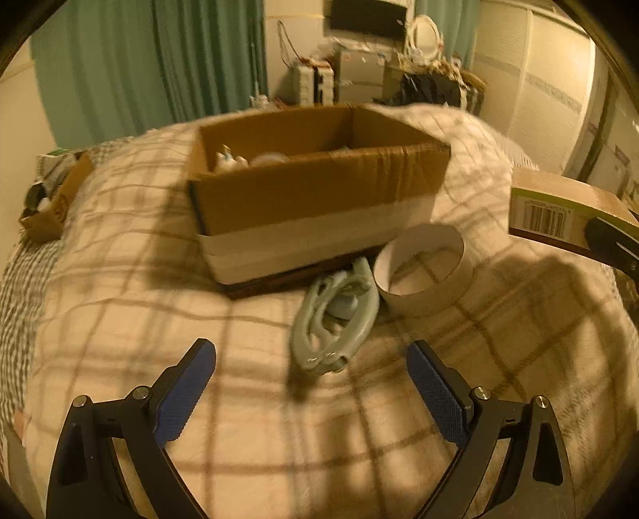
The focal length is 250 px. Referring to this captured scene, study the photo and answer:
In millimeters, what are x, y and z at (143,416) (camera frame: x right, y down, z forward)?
(-51, 44, 53)

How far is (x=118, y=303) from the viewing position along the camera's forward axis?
0.134m

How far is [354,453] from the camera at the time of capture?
0.111 metres

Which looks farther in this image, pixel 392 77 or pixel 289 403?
pixel 392 77

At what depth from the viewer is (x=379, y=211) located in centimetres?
18.5

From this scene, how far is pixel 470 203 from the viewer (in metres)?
0.228

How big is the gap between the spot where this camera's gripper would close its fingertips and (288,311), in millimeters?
59

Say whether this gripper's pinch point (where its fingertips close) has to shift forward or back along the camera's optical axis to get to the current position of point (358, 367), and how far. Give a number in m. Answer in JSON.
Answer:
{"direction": "forward", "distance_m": 0.030}

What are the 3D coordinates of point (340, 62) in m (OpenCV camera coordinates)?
(0.230, -1.623, 1.366)

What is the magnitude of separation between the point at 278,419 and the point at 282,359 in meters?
0.039

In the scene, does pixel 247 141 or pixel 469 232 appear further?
pixel 247 141

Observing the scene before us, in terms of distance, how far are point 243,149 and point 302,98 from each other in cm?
174.7

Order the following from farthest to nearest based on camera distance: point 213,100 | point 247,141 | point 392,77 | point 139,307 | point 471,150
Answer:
1. point 213,100
2. point 392,77
3. point 471,150
4. point 247,141
5. point 139,307

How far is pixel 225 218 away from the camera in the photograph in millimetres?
143

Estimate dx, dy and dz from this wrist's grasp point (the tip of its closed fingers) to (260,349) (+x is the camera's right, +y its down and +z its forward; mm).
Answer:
(-31, 13, 17)

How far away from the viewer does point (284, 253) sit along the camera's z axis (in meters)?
0.179

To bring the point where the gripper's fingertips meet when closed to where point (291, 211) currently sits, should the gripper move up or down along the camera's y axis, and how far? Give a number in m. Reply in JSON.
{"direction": "up", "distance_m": 0.074}

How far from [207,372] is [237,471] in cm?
5.5

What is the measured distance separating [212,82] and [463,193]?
231.2 centimetres

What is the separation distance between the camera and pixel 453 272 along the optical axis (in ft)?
0.484

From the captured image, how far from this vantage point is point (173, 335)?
0.434 feet

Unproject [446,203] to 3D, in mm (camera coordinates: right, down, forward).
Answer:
(166, -85, 259)

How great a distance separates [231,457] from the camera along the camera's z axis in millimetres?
92

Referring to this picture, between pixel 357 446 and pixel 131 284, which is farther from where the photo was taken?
pixel 131 284

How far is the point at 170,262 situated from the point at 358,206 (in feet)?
0.526

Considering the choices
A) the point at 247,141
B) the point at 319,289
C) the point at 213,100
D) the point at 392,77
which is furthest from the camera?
the point at 213,100

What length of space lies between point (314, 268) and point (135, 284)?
0.148 metres
